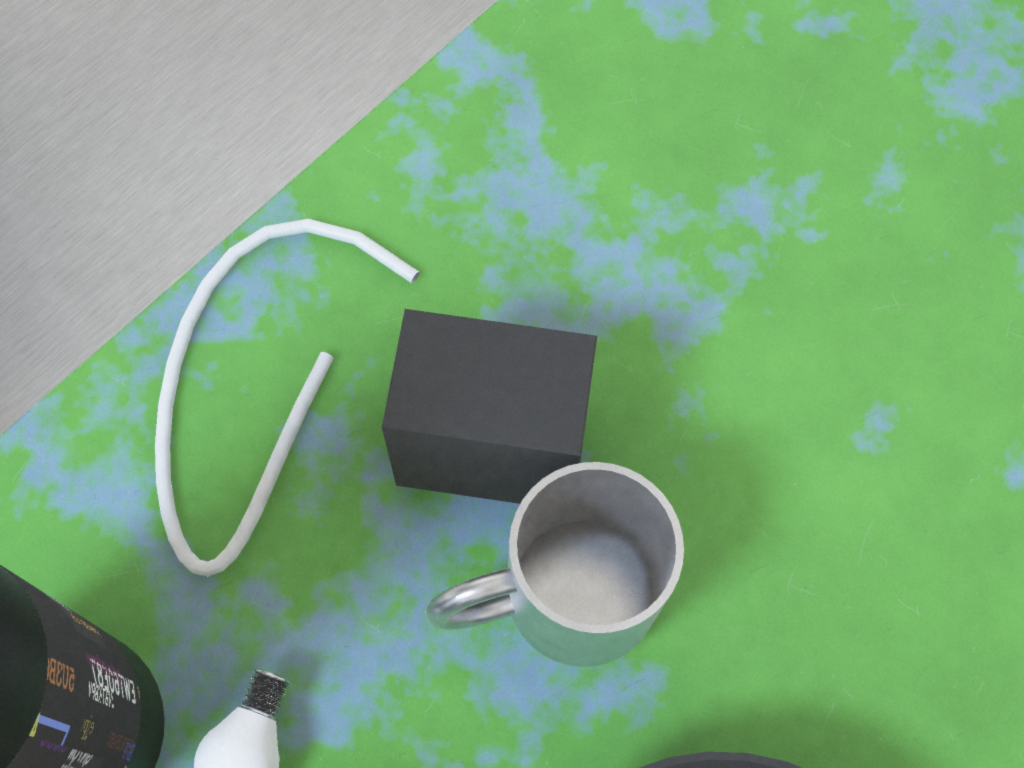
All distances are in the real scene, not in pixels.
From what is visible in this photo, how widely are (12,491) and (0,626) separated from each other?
9.15 inches

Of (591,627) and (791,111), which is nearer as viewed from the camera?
(591,627)

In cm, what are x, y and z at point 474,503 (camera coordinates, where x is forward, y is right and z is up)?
(58.8, -1.7, -5.5)

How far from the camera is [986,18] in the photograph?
0.687m

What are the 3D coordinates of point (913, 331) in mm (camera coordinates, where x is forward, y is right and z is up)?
(621, 194, 25)

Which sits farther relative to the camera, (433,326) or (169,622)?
(169,622)

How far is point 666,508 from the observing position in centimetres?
50.2

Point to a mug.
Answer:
[578, 567]

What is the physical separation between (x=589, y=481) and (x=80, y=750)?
8.47 inches

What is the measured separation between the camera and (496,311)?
2.041 feet

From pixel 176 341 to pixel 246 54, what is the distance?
1143mm

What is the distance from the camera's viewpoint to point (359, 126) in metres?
0.658

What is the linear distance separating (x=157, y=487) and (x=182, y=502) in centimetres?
1.3

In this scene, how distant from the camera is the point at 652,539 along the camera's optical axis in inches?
21.43

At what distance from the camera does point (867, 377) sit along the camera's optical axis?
2.009 feet

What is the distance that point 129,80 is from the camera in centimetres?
164.4

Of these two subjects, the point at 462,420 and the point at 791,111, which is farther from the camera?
the point at 791,111

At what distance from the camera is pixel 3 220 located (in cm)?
157.0
